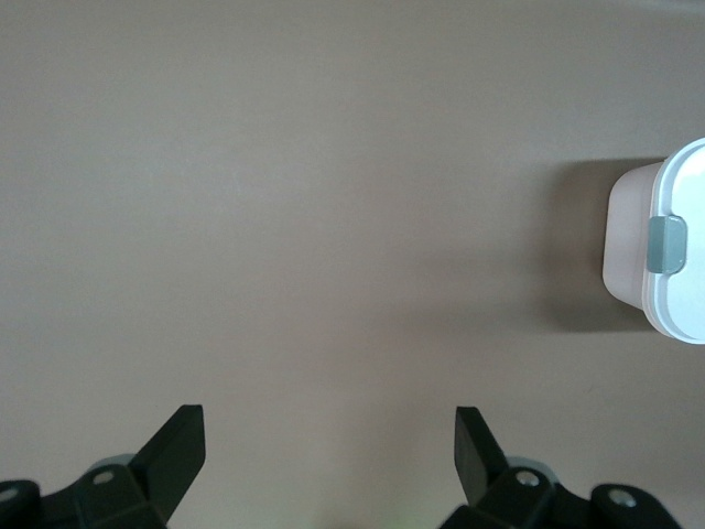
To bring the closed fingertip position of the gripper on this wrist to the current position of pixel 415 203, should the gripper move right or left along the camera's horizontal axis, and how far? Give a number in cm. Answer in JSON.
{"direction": "right", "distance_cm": 9.8}

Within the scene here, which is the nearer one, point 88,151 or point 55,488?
point 88,151

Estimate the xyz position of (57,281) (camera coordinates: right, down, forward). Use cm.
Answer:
(-45.0, 1.9, 63.9)

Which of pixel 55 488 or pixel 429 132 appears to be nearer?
pixel 429 132

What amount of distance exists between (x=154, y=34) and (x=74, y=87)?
0.452ft

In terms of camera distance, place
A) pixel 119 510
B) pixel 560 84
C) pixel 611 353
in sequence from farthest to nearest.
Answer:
1. pixel 611 353
2. pixel 560 84
3. pixel 119 510

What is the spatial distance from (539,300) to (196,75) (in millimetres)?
600

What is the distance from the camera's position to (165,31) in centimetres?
59.0

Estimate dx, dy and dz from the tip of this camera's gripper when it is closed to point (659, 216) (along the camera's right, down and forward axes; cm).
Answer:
(35.3, -12.2, 31.3)

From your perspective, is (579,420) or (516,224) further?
(579,420)

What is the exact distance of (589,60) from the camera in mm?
599

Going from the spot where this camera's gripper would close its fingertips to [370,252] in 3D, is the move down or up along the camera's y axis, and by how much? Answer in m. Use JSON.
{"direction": "up", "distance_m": 0.087}

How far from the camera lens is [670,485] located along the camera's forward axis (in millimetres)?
697

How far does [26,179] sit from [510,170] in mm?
706

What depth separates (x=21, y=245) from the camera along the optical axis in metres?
0.631

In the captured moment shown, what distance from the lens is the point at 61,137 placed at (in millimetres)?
609

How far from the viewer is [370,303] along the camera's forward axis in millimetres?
649

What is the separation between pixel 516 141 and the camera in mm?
615

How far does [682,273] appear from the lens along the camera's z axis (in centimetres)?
48.4

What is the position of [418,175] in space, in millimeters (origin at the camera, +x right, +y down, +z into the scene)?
(90, -136, 622)

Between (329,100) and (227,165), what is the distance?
0.572ft

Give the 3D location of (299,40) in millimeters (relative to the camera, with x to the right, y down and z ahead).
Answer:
(-80, -320, 593)

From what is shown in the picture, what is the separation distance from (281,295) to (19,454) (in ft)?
1.633

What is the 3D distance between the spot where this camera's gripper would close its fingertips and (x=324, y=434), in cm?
55.4

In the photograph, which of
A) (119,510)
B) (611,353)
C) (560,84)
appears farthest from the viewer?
(611,353)

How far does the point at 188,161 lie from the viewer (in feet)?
2.020

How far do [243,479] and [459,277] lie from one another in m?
0.475
